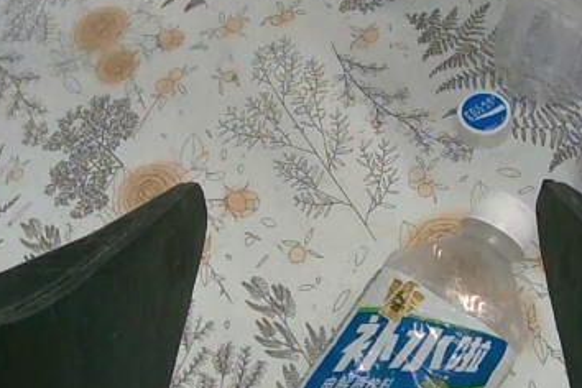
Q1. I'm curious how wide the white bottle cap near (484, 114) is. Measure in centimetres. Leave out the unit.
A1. 2.9

